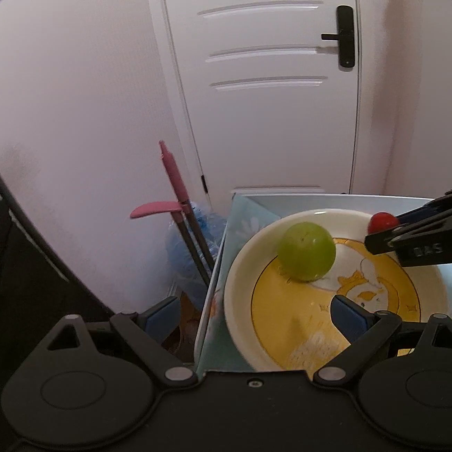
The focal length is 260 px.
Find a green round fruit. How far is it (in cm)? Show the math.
Location: (307, 247)
Edge pixels: (295, 224), (318, 278)
Size in pixels = sqrt((318 - 295)^2 + (278 - 224)^2) = 59 px
Real size: about 5.3 cm
Distance = focal length * real size / size in pixels = 260 * 5.3 / 59 = 23.4 cm
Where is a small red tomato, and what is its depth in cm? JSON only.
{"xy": [380, 222], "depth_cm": 20.5}
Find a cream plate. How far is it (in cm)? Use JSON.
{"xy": [280, 327], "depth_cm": 21.3}
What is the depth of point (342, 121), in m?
1.01
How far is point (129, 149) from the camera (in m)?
0.77
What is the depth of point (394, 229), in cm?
17.3
